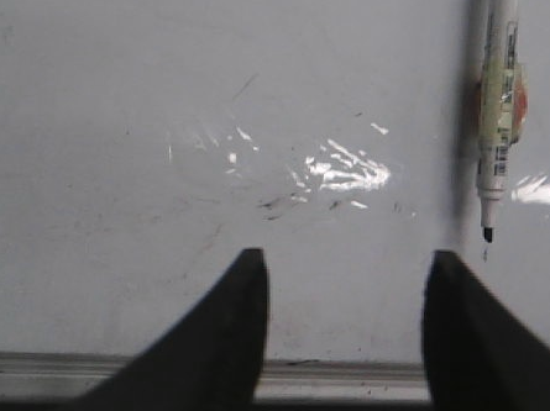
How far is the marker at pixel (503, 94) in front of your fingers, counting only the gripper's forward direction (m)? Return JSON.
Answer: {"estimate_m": 0.185}
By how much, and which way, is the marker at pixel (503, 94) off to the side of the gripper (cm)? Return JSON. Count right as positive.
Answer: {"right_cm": 7.7}
